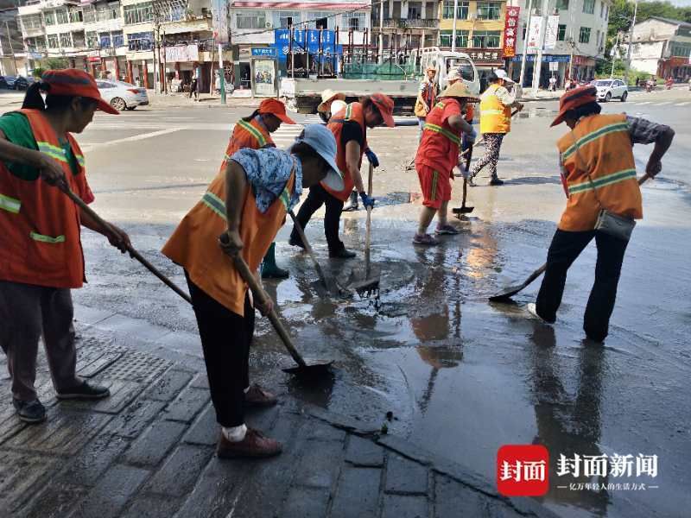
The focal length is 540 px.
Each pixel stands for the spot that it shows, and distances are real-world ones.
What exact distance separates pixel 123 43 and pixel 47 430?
53963 millimetres

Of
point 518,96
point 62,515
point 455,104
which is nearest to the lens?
point 62,515

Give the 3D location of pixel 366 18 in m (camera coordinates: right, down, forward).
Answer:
(1.51, -17.12, 38.38)

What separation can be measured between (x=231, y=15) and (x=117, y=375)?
39706mm

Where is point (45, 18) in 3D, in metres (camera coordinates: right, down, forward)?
(-33.28, -26.68, 59.78)

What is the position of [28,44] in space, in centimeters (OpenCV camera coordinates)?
(-3740, -2536, 6369)

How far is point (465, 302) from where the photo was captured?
4.41 metres

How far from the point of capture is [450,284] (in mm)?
4797

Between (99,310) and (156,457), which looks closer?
(156,457)

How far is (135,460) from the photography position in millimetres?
2432

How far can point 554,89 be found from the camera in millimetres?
46344

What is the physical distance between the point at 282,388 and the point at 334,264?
233 cm

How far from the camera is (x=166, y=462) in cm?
242

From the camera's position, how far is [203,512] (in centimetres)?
214

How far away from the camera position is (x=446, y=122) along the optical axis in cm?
554

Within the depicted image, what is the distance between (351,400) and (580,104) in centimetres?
239

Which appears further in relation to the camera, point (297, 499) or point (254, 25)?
point (254, 25)

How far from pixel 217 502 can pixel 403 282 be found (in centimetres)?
294

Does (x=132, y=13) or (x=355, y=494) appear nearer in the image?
(x=355, y=494)

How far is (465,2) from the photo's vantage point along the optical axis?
1781 inches

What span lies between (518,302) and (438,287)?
682mm

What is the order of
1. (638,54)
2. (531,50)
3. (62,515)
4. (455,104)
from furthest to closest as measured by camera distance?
1. (638,54)
2. (531,50)
3. (455,104)
4. (62,515)

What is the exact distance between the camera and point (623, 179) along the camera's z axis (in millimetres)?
3402
